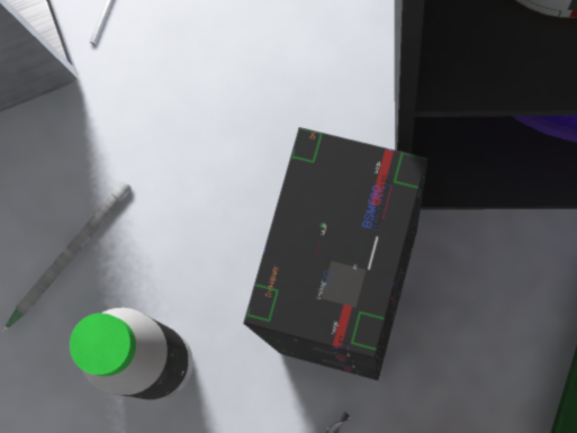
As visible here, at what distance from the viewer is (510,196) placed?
628 mm

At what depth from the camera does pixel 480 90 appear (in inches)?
17.71

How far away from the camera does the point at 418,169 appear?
1.549ft

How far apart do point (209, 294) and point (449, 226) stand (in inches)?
5.96

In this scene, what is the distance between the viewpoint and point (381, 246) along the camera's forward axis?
1.530ft

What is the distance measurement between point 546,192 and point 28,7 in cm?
34.7

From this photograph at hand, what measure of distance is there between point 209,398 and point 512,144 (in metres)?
0.24

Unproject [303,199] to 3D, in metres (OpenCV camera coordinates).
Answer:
(0.007, -0.008, 0.474)

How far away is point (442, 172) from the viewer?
63.5cm

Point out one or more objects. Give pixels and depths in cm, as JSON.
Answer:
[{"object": "box", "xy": [337, 252], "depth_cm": 46.7}, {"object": "pen", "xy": [69, 253], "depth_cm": 64.5}, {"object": "hex key", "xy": [105, 8], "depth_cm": 68.1}, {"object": "bottle", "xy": [132, 354], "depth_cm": 51.4}]

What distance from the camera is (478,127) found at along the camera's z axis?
25.14 inches

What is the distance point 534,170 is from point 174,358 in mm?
242

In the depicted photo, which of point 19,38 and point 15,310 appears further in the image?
point 15,310

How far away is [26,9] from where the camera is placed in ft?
2.22

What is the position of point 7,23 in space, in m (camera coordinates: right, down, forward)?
(-0.146, -0.100, 0.546)

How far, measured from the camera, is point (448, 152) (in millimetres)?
637
